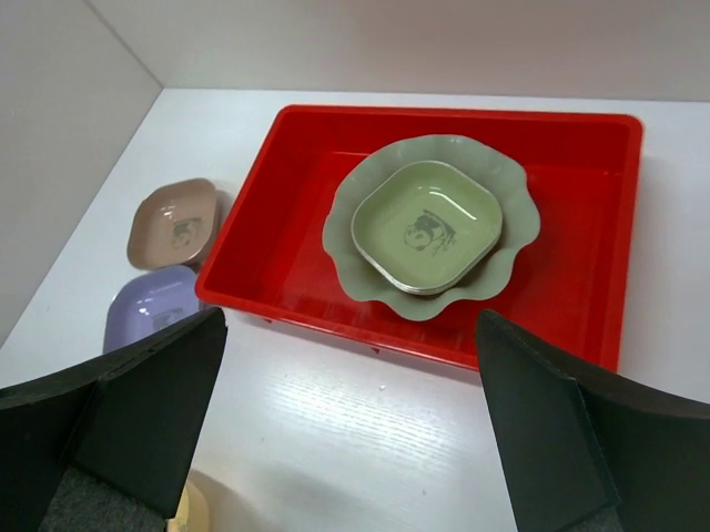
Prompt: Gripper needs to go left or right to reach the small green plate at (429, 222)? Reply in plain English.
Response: Confirmed: right.

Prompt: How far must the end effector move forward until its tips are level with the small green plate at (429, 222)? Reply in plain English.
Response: Approximately 27.7 cm.

